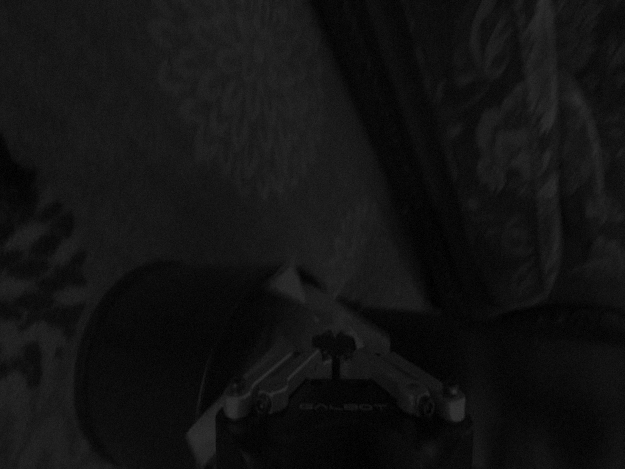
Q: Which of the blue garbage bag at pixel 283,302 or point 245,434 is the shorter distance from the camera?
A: Point 245,434.
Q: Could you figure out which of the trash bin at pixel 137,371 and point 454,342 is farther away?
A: Point 454,342.
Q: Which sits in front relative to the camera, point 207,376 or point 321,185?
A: Point 207,376.
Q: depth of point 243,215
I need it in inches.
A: About 23.9 inches.
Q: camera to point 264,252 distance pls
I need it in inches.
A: About 25.4 inches.
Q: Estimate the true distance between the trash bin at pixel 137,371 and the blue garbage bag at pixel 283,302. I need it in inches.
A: About 6.3 inches.
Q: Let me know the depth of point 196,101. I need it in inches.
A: About 20.9 inches.
